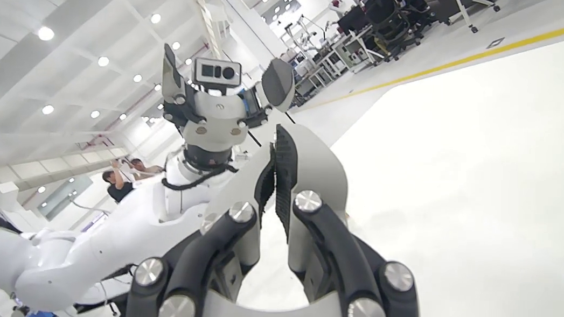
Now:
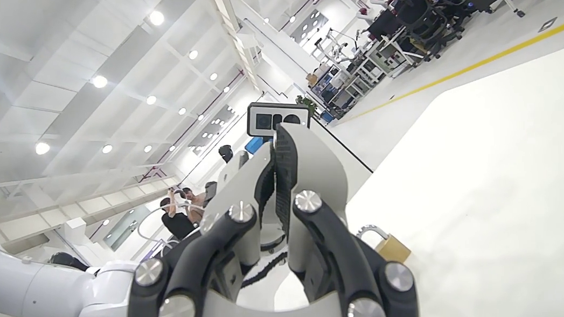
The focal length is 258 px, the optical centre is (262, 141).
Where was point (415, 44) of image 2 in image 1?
[378, 43]
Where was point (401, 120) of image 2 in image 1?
[354, 115]
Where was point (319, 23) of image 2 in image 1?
[292, 8]
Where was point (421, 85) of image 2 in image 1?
[376, 84]
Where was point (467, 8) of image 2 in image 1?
[429, 17]
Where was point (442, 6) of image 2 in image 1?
[407, 11]
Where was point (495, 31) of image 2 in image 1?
[449, 42]
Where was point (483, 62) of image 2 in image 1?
[433, 70]
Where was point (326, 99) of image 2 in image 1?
hidden
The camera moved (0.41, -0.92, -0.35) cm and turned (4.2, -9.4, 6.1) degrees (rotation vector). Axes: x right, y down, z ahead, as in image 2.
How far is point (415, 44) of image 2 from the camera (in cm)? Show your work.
In image 1: (378, 43)
Lens distortion: small
Corrected for the turn = (378, 43) rotated by (-4.2, 9.4, -6.1) degrees = (418, 42)
Shift in x = 418 - 415 = 3 px, too small to triangulate
Depth ≈ 415.1 cm
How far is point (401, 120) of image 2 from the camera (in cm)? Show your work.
In image 1: (354, 115)
Lens distortion: small
Corrected for the turn = (354, 115) rotated by (-4.2, 9.4, -6.1) degrees = (402, 120)
Shift in x = 402 - 401 = 1 px, too small to triangulate
Depth ≈ 305.4 cm
